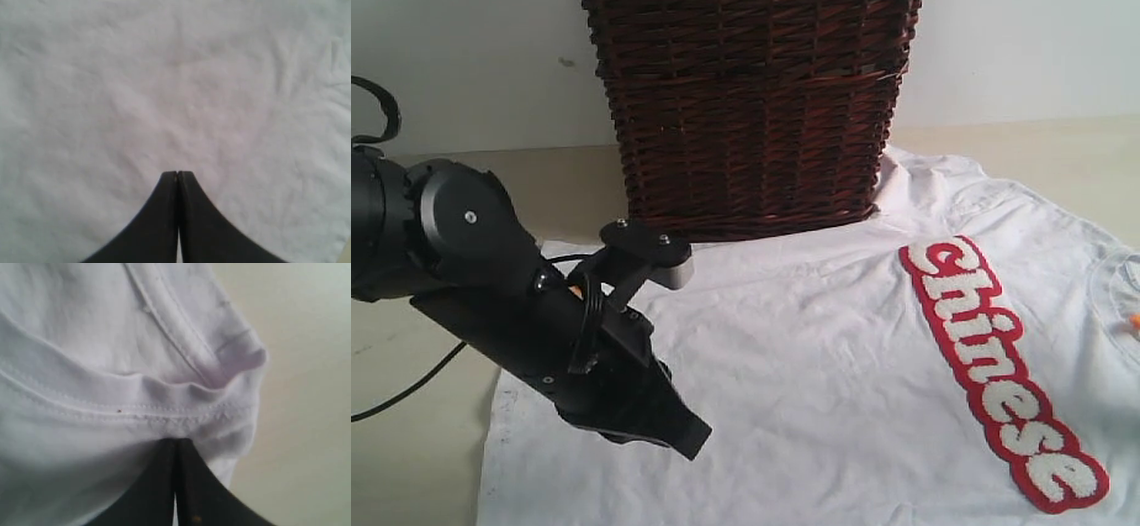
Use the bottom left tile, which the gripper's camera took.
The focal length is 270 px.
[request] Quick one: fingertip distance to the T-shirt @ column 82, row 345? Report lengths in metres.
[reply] 0.061 meters.
